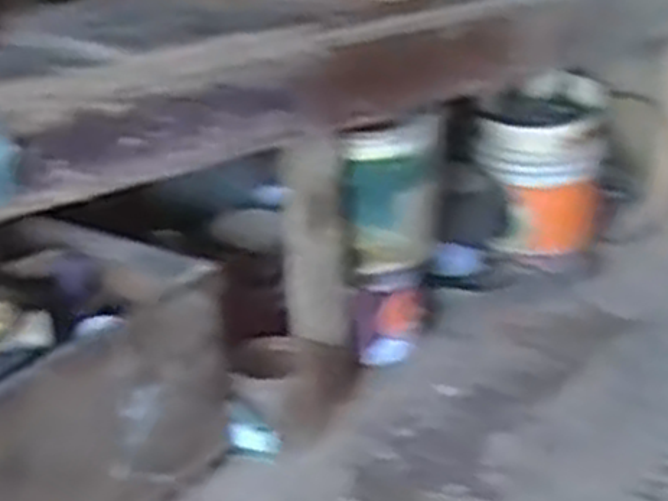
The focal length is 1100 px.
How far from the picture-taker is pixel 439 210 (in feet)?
4.29

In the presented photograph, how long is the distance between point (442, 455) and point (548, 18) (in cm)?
52.2

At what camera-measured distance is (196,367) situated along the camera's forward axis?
1.08m

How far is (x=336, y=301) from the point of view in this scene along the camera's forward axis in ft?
4.14

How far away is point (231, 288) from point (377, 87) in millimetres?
304

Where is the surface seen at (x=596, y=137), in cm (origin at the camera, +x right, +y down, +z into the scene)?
(35.5, -15.2, 144.8)

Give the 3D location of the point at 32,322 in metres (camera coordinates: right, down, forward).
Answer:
(-0.269, 0.064, 1.025)

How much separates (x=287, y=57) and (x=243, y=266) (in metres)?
0.33

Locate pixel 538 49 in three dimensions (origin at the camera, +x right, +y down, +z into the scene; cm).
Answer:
(24.8, -24.2, 129.5)

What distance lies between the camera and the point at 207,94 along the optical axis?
985mm

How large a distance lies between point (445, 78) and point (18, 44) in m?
0.45

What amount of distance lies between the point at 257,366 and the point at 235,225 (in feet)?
0.77

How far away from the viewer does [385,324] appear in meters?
1.32

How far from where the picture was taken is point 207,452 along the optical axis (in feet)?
3.80

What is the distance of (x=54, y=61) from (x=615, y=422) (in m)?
0.69

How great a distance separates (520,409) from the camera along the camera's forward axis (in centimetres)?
123.0

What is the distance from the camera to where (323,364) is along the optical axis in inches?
51.54

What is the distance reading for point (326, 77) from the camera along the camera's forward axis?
41.09 inches
